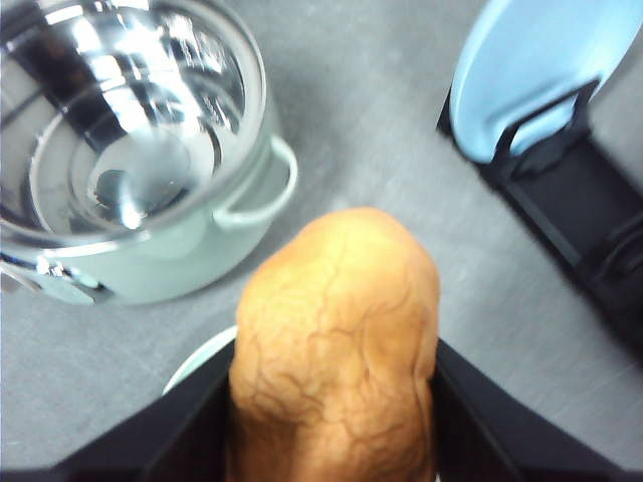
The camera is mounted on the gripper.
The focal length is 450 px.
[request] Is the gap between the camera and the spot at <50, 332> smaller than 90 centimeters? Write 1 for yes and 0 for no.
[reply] 1
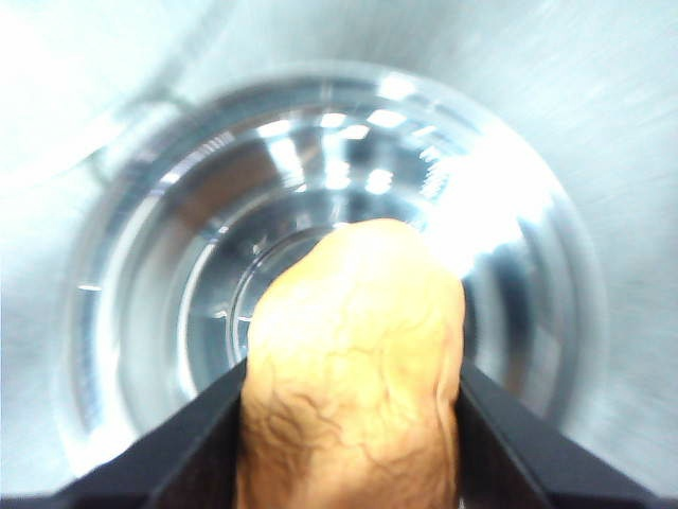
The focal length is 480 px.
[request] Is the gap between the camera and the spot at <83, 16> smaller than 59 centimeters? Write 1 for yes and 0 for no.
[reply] 1
